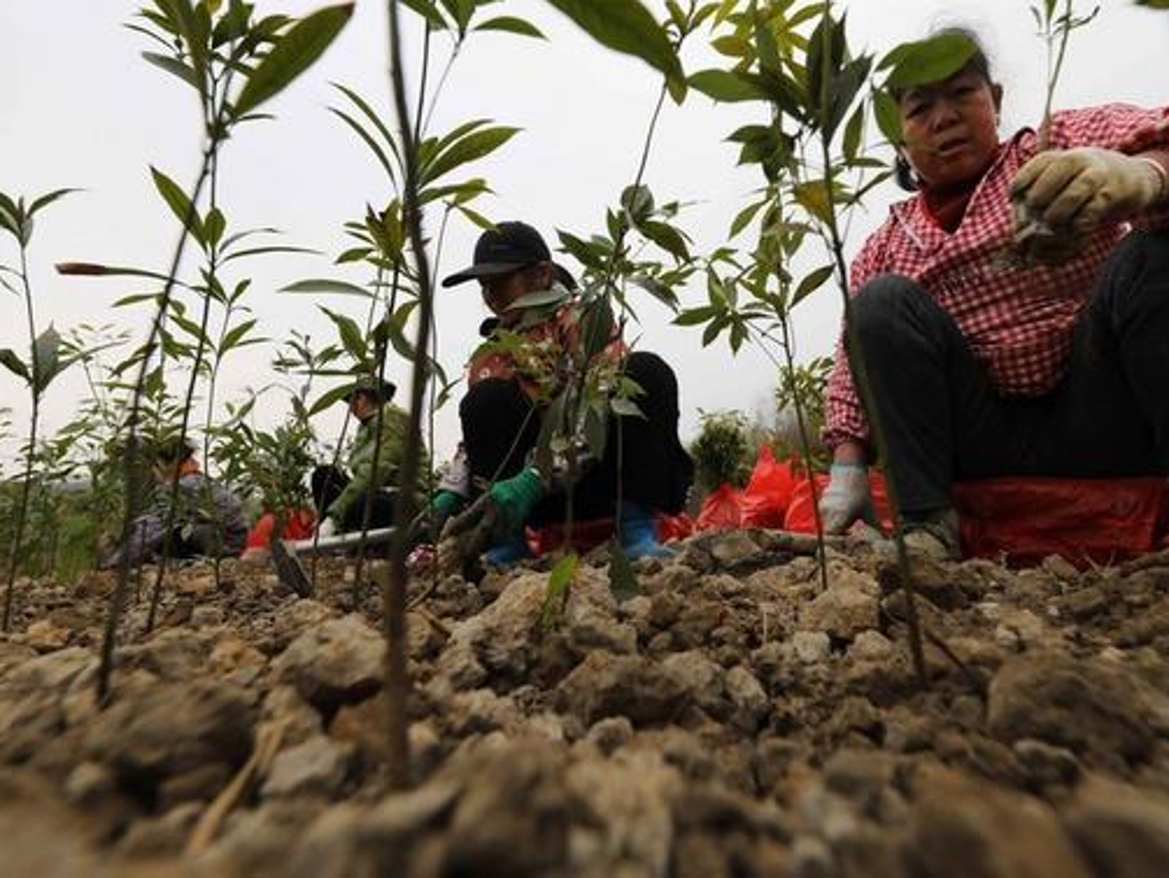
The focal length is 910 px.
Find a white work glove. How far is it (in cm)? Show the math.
Pixel: (1084, 189)
Opposite edges: (1011, 194), (1165, 182)
Apparent span = √((1165 - 1011)² + (194 - 182)²) = 154 px
True span ≈ 16.5 cm
Distance = focal length × true span / apparent span = 910 × 16.5 / 154 = 97.5 cm
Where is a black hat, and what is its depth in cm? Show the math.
Pixel: (501, 252)
Opposite edges: (441, 280), (543, 238)
Apparent span = √((543 - 441)² + (280 - 238)²) = 110 px
True span ≈ 24.5 cm
Distance = focal length × true span / apparent span = 910 × 24.5 / 110 = 202.7 cm
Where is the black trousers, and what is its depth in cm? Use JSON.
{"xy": [1109, 385], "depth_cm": 130.8}
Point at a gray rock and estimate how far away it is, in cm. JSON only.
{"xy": [1079, 706], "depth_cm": 56.8}
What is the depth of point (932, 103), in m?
1.411
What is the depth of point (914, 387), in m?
1.343
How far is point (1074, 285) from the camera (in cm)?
137.4
